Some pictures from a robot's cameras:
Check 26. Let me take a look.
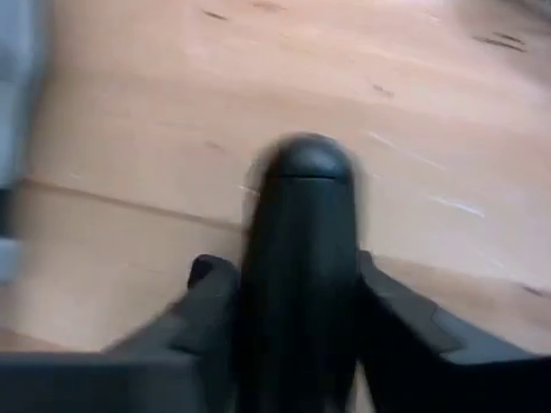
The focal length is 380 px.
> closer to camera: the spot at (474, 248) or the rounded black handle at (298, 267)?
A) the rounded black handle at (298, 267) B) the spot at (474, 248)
A) the rounded black handle at (298, 267)
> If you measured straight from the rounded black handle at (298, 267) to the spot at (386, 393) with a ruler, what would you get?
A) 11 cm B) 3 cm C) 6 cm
B) 3 cm
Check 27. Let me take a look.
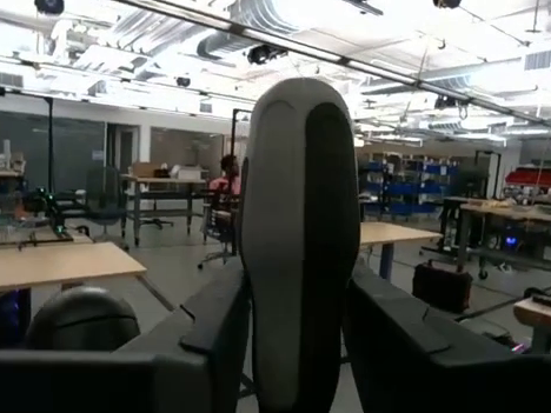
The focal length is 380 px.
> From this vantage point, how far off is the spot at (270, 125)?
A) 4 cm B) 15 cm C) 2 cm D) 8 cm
D) 8 cm
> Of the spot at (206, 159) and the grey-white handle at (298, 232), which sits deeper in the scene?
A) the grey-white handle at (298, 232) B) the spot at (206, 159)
B) the spot at (206, 159)
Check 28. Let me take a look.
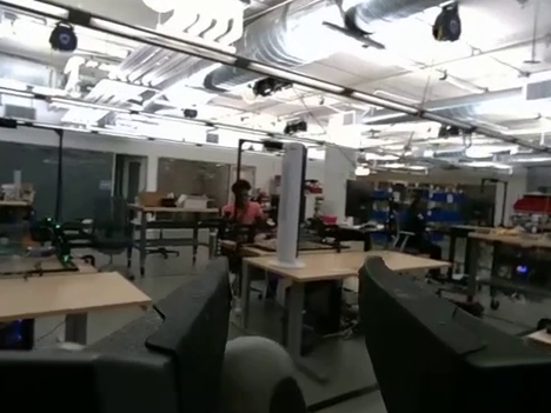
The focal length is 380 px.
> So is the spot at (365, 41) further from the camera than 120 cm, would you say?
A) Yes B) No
A) Yes
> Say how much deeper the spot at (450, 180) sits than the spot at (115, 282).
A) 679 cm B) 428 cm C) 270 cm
C) 270 cm
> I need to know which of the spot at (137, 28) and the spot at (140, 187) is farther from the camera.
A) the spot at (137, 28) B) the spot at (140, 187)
B) the spot at (140, 187)
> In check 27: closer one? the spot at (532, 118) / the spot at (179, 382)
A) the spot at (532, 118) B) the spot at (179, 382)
B) the spot at (179, 382)
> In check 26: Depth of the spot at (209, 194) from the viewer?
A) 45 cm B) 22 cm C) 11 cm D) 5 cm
C) 11 cm
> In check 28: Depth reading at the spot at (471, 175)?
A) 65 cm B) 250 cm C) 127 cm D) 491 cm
D) 491 cm
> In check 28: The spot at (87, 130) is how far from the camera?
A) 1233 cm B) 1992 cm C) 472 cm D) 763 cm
C) 472 cm
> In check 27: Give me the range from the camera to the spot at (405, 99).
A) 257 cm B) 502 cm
B) 502 cm
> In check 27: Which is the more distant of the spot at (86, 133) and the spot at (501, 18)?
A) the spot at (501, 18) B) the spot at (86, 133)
B) the spot at (86, 133)
